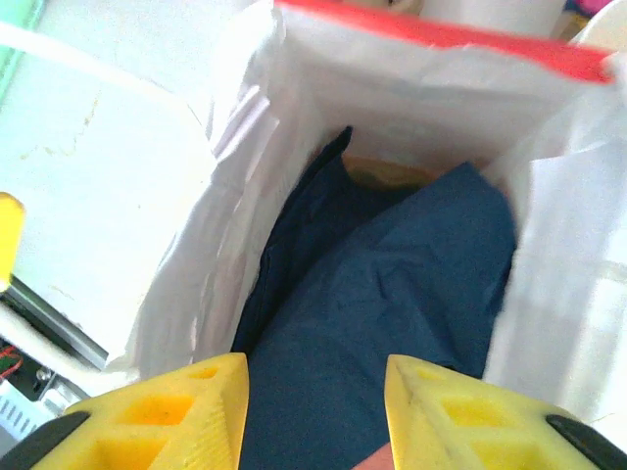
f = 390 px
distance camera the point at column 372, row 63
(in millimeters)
145 mm
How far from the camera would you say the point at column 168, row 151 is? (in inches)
16.4 in
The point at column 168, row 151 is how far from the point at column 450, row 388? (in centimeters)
40.6 cm
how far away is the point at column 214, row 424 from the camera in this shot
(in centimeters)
6.6 cm
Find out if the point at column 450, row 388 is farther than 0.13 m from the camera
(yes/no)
no
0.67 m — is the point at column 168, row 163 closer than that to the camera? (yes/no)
yes
